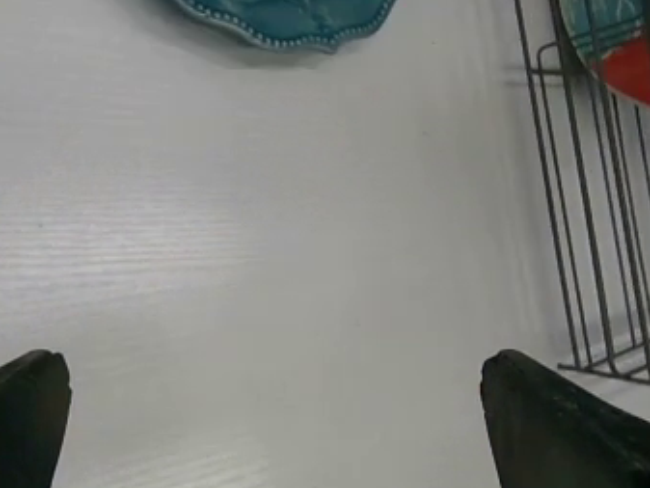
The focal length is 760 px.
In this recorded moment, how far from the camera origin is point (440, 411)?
0.42 meters

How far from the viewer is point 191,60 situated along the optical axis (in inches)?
13.52

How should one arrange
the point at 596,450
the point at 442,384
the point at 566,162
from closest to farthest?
the point at 596,450 < the point at 442,384 < the point at 566,162

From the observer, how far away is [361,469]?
14.81 inches

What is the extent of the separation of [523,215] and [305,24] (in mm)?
202

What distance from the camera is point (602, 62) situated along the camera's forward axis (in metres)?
0.51

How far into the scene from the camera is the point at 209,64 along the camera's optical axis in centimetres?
34.9

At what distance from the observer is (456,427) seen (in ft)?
1.39

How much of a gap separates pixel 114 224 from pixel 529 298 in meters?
0.28

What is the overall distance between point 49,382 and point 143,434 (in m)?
0.17

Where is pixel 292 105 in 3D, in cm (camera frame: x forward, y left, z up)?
(37.8, 1.6, 6.8)

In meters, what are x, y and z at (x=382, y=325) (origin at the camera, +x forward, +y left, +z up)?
(0.397, -0.030, -0.043)

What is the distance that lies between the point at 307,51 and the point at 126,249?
0.481ft

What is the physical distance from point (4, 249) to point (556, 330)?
351mm

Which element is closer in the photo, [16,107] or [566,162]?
[16,107]

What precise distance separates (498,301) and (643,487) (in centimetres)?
38.5

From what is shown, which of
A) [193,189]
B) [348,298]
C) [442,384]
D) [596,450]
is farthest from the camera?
[442,384]

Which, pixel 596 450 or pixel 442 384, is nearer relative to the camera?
pixel 596 450

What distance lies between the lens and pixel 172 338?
319 millimetres

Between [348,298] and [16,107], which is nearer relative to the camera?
[16,107]

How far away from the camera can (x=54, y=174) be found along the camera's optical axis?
29.6cm

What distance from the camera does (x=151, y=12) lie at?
333 millimetres

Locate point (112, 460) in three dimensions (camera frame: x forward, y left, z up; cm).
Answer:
(29.5, 8.5, -8.6)
